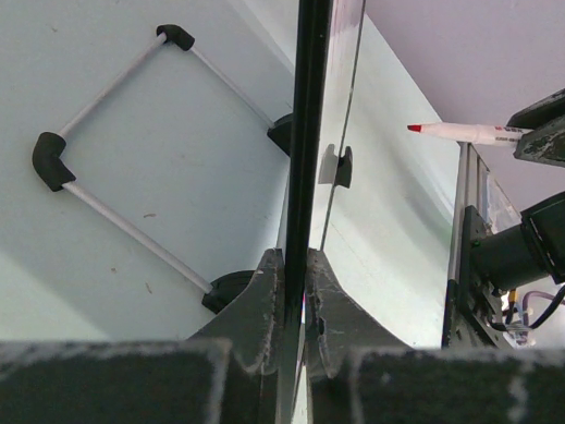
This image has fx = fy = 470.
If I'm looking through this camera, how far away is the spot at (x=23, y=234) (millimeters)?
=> Approx. 189mm.
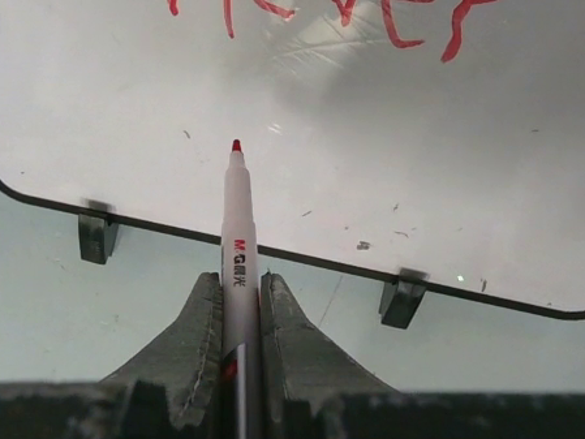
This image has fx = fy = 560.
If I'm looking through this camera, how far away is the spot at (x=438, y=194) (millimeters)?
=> Approx. 227mm.
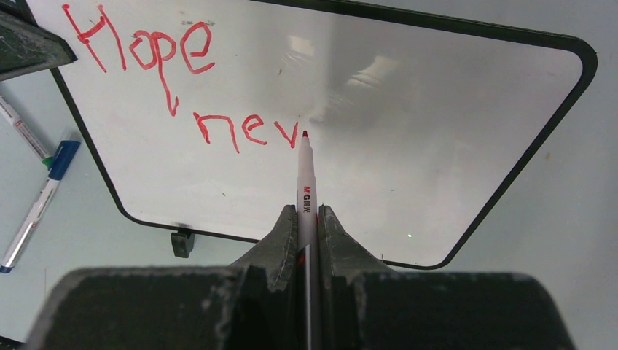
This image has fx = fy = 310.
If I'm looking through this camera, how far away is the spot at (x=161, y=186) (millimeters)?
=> Approx. 254mm.
